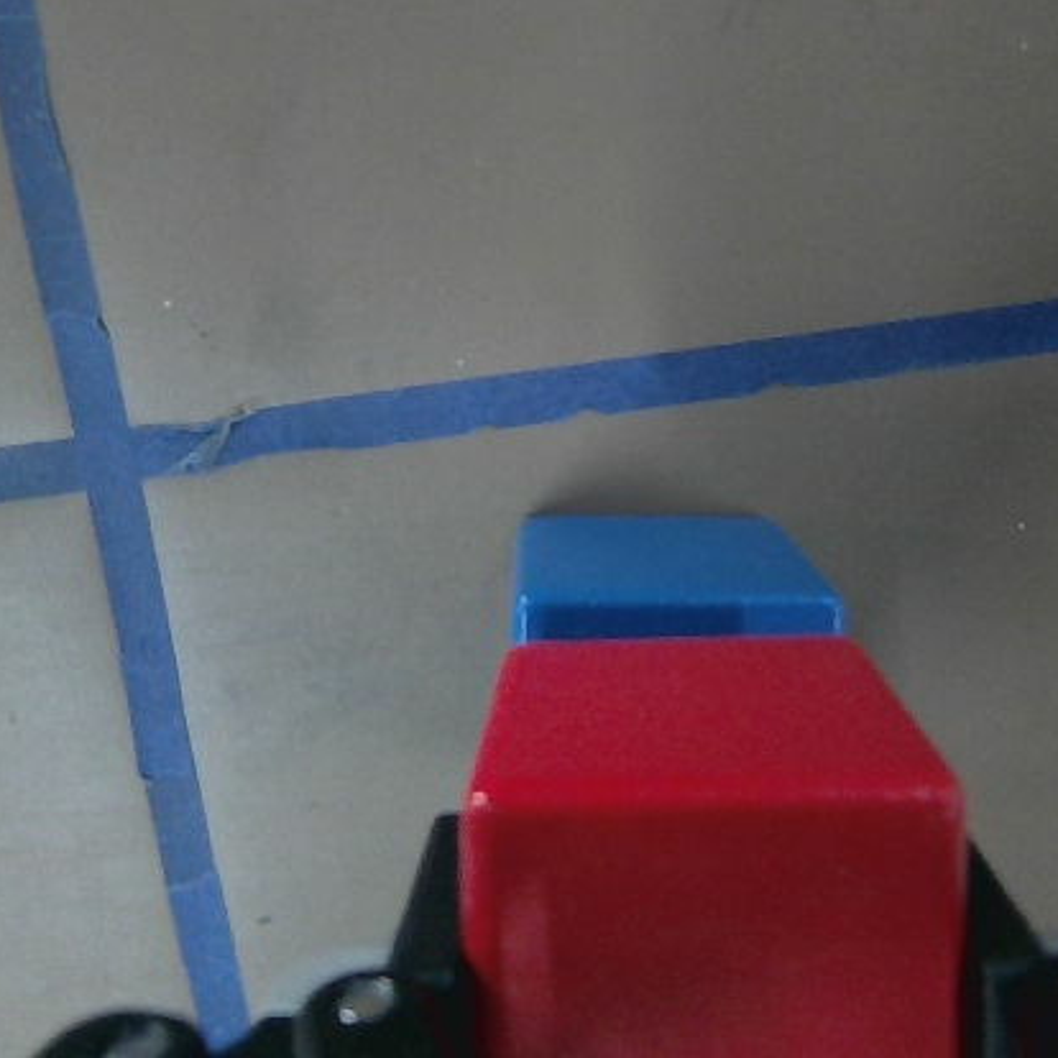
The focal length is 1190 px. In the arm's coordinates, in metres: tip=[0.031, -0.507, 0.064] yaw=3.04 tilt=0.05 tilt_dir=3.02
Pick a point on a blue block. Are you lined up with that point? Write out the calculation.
Blue block: pixel (601, 578)
Spot straight below the gripper: (690, 872)
Gap right in the image ≈ -0.010 m
Gap up in the image ≈ 0.034 m
Image right, in the arm's axes = (cos(yaw), sin(yaw)) = (cos(3.04), sin(3.04)) = (-0.995, 0.101)
Image up, in the arm's axes = (-sin(yaw), cos(yaw)) = (-0.101, -0.995)
Move = gap right * image right + gap up * image up = -0.010 * (-0.995, 0.101) + 0.034 * (-0.101, -0.995) = (0.007, -0.035) m
Target = tip + move = (0.031, -0.507) + (0.007, -0.035) = (0.038, -0.542) m
Length of the move = sqrt(0.007^2 + (-0.035)^2) = 0.036 m
Lined up (within 0.02 m)? 0.036 >= 0.02, so no
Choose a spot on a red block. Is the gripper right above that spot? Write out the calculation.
Red block: pixel (714, 847)
Spot straight below the gripper: (690, 872)
Gap right in the image ≈ -0.002 m
Gap up in the image ≈ 0.021 m
Image right, in the arm's axes = (cos(yaw), sin(yaw)) = (cos(3.04), sin(3.04)) = (-0.995, 0.101)
Image up, in the arm's axes = (-sin(yaw), cos(yaw)) = (-0.101, -0.995)
Move = gap right * image right + gap up * image up = -0.002 * (-0.995, 0.101) + 0.021 * (-0.101, -0.995) = (0.000, -0.021) m
Target = tip + move = (0.031, -0.507) + (0.000, -0.021) = (0.031, -0.528) m
Length of the move = sqrt(0.000^2 + (-0.021)^2) = 0.021 m
Lined up (within 0.02 m)? 0.021 >= 0.02, so no
